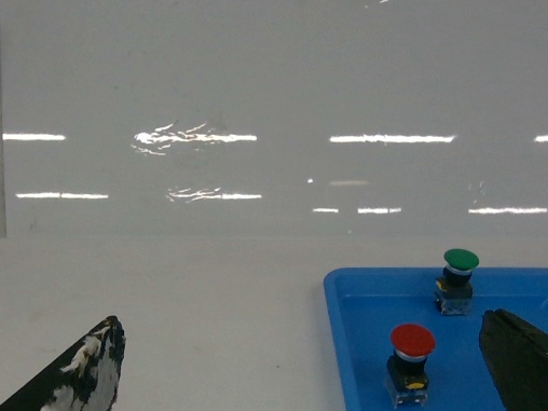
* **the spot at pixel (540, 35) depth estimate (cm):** 69.1
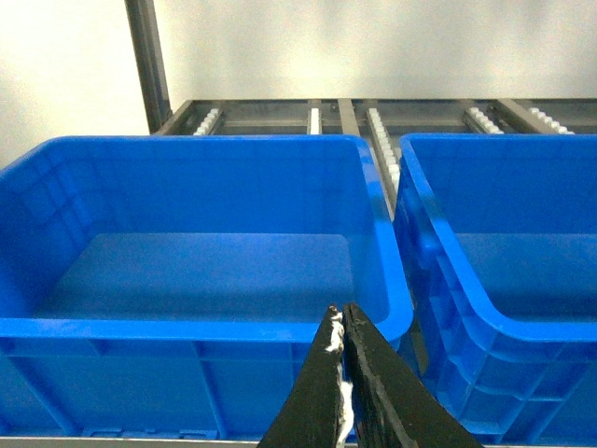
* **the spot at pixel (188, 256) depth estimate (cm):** 53.8
